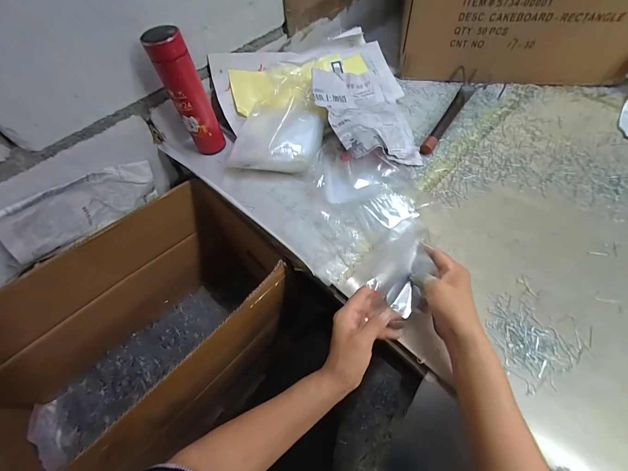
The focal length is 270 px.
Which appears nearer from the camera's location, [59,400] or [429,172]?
[429,172]

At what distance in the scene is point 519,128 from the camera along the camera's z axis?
629mm

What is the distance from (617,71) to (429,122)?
48.6cm

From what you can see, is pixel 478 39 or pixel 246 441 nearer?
pixel 246 441

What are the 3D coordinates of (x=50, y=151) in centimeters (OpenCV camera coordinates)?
(-48.7, -15.5, 50.6)

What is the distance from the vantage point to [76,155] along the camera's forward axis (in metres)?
0.53

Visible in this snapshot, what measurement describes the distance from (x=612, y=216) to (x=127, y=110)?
932mm

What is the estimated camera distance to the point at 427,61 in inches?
28.43

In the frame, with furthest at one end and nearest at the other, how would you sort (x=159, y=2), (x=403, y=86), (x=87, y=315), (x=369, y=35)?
1. (x=369, y=35)
2. (x=403, y=86)
3. (x=87, y=315)
4. (x=159, y=2)

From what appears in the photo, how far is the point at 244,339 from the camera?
0.52 metres

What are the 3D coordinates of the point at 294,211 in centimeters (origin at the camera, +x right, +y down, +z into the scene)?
(-3.8, -4.5, 51.9)

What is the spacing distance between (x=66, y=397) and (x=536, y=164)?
3.881ft

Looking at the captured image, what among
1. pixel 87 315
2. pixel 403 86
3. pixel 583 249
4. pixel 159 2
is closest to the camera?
pixel 583 249

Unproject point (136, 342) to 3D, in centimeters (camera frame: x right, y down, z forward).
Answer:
(-48.1, 29.2, 74.6)

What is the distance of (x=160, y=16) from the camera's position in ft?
1.70

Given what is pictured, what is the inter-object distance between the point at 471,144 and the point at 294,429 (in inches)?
25.01

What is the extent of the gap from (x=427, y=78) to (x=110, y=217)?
0.88m

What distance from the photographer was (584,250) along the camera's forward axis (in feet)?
1.48

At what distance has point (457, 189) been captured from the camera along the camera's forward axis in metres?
0.54

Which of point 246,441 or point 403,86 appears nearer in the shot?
point 246,441

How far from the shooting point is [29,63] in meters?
0.45

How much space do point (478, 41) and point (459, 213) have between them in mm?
473

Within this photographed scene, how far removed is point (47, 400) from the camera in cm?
66.2
